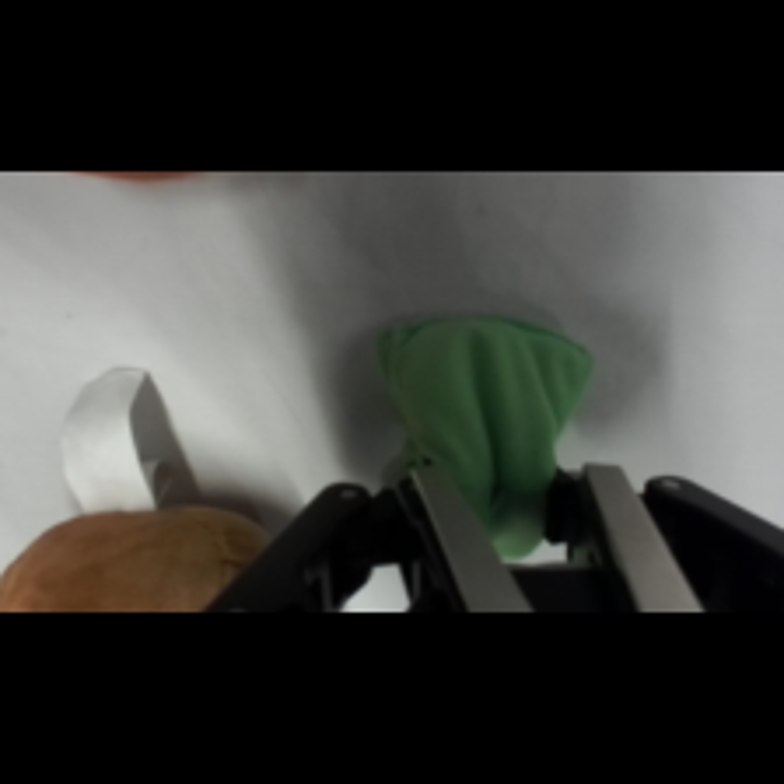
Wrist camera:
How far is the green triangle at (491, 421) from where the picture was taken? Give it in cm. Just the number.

12.8

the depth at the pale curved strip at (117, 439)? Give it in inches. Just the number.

5.6

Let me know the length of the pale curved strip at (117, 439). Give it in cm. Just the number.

4.9

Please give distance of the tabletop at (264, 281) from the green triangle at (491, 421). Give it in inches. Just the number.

3.5

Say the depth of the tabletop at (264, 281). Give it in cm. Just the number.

14.6

